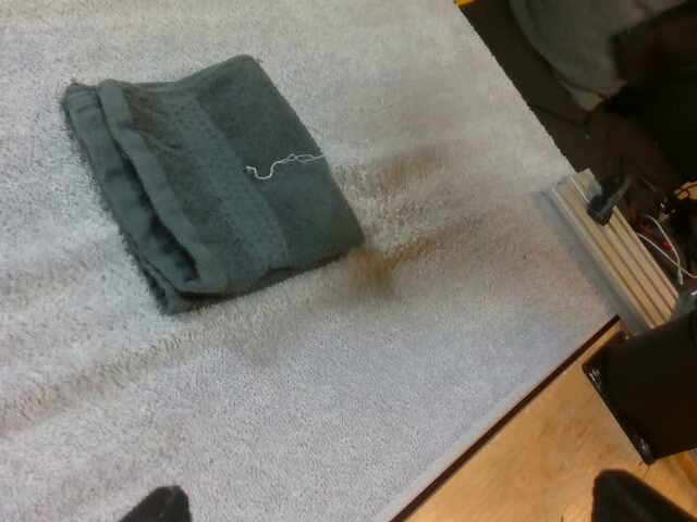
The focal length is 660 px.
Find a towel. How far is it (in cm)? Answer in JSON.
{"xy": [175, 149], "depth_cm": 38.0}
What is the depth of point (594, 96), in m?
1.117
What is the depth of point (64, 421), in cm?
28.3
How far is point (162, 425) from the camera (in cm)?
30.4
